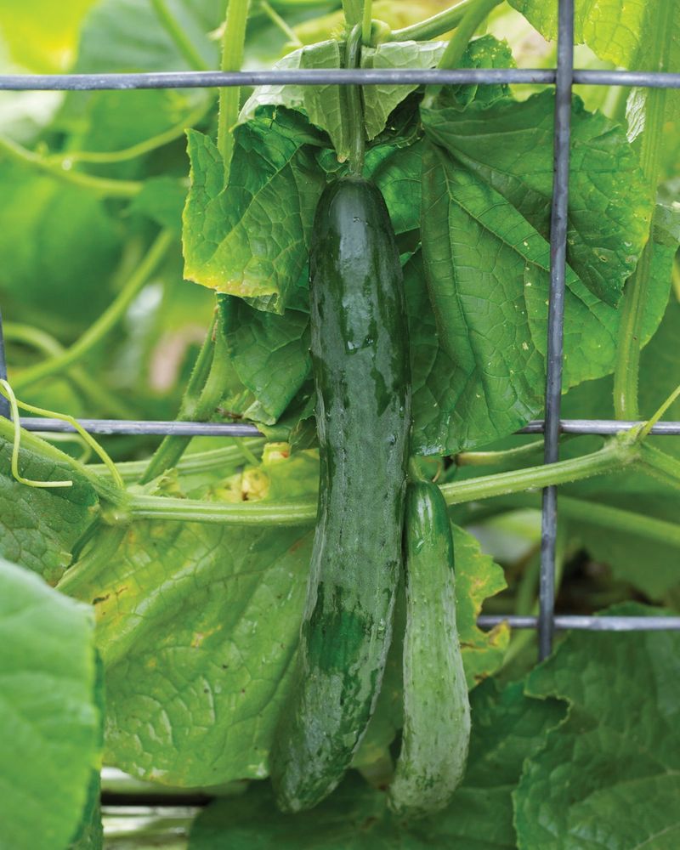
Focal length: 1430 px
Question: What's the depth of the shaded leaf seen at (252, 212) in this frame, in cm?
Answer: about 52.8 cm

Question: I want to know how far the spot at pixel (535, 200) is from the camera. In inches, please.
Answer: about 20.9 in

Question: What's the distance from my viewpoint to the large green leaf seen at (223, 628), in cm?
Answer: about 57.5 cm

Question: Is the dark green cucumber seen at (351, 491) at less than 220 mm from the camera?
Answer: no

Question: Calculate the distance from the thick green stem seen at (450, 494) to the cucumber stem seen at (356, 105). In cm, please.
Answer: about 15.0 cm

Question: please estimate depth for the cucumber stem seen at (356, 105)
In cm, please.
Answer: about 51.1 cm

